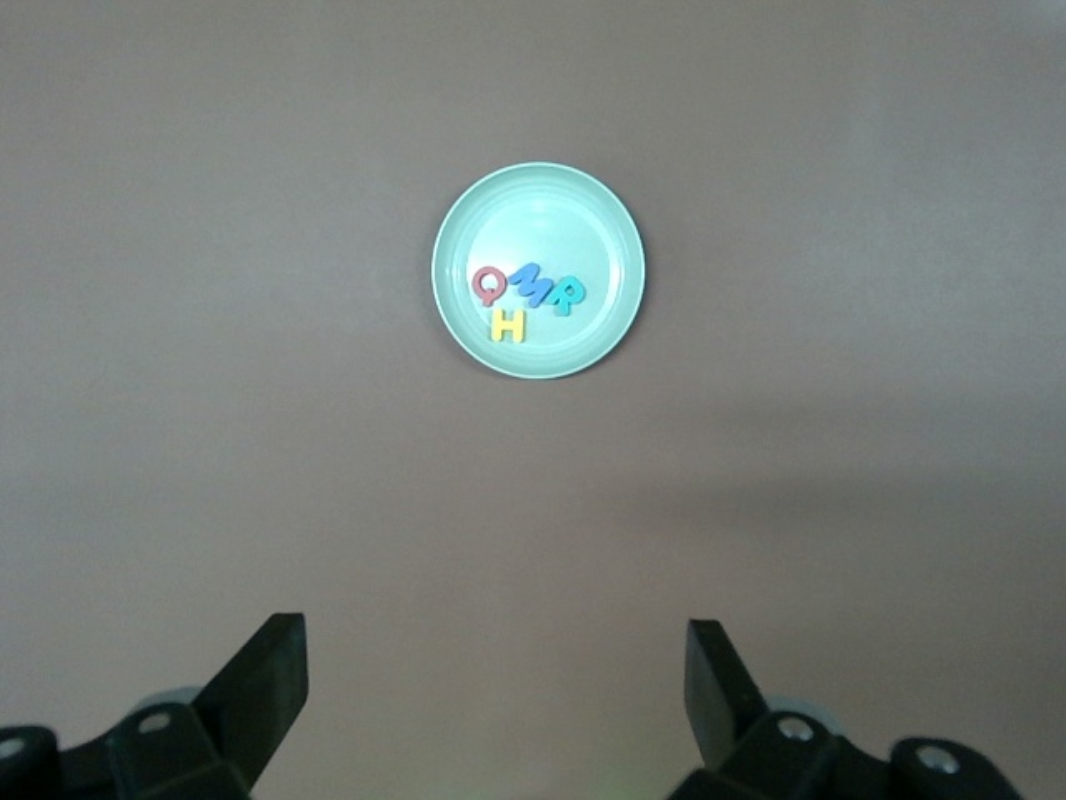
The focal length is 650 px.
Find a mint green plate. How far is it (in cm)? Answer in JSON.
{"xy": [542, 217], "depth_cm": 61.6}
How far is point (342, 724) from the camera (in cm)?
69.9
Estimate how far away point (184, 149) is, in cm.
63.0
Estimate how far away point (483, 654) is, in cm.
68.1
